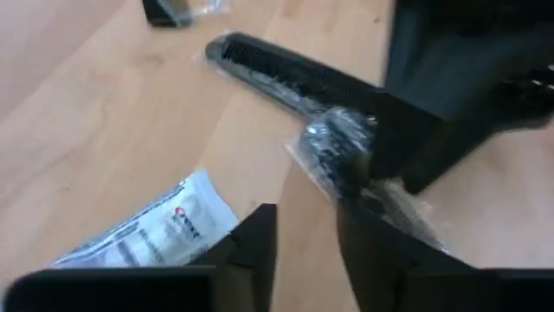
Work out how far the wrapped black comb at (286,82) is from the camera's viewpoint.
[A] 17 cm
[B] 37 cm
[A]
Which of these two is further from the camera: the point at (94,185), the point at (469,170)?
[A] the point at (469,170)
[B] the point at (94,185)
[A]
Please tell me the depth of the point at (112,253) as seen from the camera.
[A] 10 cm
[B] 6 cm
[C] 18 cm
[A]
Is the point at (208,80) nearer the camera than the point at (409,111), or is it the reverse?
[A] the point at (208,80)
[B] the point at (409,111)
[B]
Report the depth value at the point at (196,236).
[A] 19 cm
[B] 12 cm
[B]
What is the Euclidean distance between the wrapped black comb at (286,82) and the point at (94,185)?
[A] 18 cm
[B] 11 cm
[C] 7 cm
[B]
